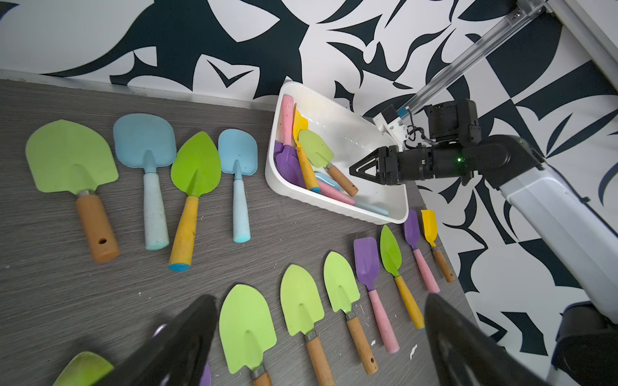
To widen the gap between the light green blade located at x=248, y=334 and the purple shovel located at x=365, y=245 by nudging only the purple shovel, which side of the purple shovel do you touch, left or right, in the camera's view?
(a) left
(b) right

(a)

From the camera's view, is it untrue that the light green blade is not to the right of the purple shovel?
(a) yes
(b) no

(b)

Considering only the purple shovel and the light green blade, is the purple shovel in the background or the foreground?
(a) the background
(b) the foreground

(a)

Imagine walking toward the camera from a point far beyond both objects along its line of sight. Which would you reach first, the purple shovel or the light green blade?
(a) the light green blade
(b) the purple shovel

(b)

